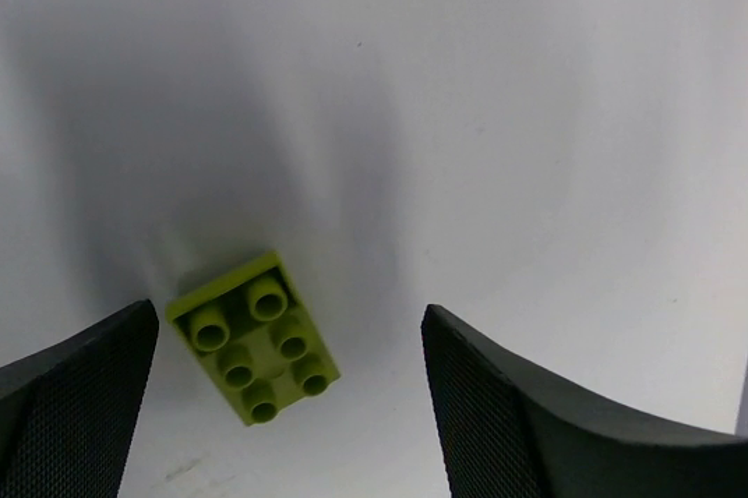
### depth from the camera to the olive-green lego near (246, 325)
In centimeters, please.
It's 13.6 centimeters away.

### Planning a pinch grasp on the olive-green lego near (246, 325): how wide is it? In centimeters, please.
Roughly 3.0 centimeters.

